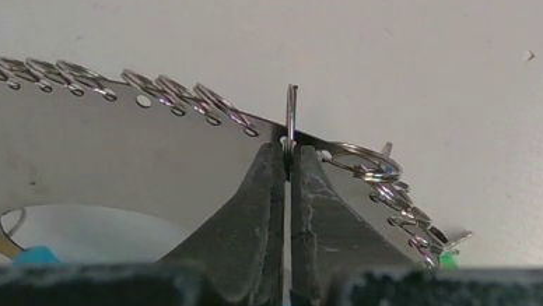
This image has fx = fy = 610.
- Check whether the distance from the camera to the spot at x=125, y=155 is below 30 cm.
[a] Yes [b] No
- a
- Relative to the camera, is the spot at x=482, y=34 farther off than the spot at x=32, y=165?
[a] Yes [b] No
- a
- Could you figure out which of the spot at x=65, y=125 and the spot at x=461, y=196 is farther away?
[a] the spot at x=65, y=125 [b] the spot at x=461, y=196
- b
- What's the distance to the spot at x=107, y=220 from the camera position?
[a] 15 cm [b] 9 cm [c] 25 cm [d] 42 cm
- c
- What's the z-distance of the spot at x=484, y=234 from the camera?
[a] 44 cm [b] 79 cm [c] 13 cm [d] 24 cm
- d
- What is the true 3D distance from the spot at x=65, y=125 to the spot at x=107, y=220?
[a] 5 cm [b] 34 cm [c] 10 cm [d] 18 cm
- c
